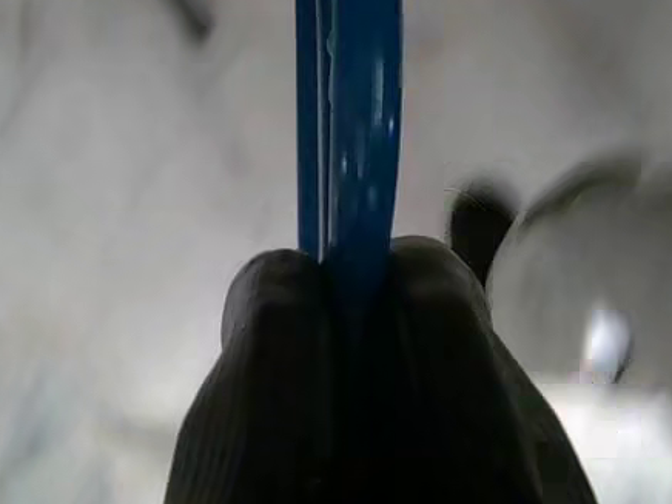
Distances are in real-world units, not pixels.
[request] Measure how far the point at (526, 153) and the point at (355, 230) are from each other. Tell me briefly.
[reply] approx 56.1 cm
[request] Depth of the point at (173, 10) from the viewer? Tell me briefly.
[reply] 59.4 cm, roughly.
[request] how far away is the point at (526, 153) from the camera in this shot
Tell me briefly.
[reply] 60.1 cm, roughly.
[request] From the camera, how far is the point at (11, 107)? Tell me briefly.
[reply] 63.2 cm.
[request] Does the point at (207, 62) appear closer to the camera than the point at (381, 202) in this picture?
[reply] No.
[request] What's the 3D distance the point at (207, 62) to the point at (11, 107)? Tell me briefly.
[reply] About 21.9 cm, straight-line.
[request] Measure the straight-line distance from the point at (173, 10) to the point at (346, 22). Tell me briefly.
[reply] Roughly 58.7 cm.
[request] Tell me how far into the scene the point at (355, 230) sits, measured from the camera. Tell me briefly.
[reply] That's 7.6 cm.
